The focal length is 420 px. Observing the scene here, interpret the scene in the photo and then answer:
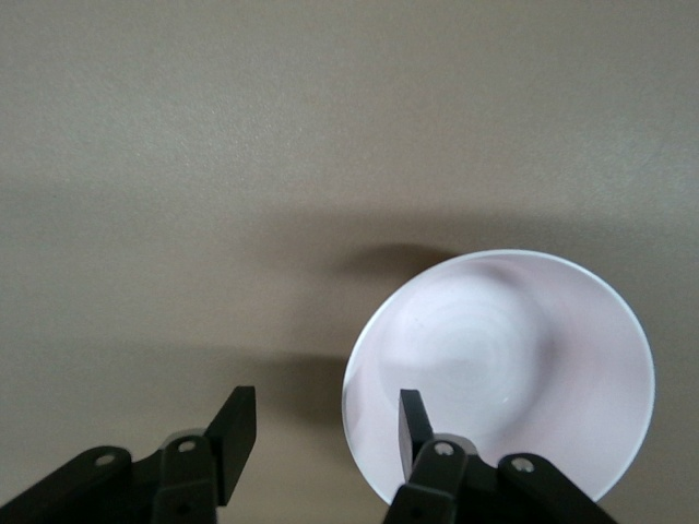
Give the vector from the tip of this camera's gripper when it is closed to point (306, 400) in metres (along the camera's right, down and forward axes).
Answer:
(-0.013, 0.003, 0.043)

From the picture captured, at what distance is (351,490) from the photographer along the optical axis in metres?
0.216

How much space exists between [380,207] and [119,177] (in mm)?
117

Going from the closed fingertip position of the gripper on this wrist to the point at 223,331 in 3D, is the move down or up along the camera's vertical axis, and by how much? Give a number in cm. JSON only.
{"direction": "up", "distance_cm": 3.2}

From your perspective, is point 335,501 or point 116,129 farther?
point 335,501

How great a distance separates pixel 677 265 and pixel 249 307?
204 mm

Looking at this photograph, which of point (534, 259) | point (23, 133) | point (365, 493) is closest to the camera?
point (534, 259)

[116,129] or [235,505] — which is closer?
[116,129]

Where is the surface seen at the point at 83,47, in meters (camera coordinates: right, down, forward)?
(-0.114, -0.092, 0.177)

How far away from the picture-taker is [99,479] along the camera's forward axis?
9.9 cm

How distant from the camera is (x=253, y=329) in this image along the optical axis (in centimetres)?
20.0

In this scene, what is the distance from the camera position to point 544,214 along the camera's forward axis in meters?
0.194

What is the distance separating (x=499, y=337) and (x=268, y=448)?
126mm

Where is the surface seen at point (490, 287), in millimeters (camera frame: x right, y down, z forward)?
(64, 10, 196)

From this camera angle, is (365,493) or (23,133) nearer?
(23,133)

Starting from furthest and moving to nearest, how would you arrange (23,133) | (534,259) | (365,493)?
(365,493) → (23,133) → (534,259)

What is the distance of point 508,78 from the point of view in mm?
183

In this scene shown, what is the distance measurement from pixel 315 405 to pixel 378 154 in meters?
0.124

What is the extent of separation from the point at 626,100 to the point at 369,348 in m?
0.159

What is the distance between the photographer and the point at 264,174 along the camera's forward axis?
18.8 cm

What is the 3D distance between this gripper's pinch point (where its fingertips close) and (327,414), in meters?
0.047

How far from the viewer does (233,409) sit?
0.139 metres

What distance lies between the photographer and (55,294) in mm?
195

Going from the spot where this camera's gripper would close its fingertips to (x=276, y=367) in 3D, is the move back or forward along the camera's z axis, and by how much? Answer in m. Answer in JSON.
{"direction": "forward", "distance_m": 0.039}

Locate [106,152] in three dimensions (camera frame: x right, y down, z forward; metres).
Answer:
(-0.108, -0.050, 0.185)

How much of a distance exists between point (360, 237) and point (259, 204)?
0.048 m

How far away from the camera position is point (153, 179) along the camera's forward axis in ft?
0.613
